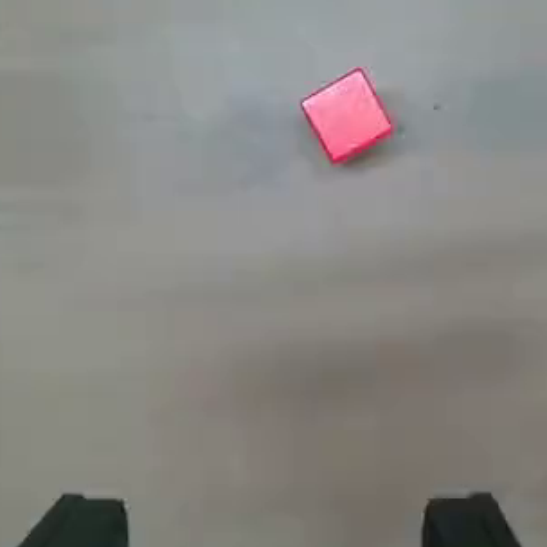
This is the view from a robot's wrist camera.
width of the red wooden cube: 4.7cm
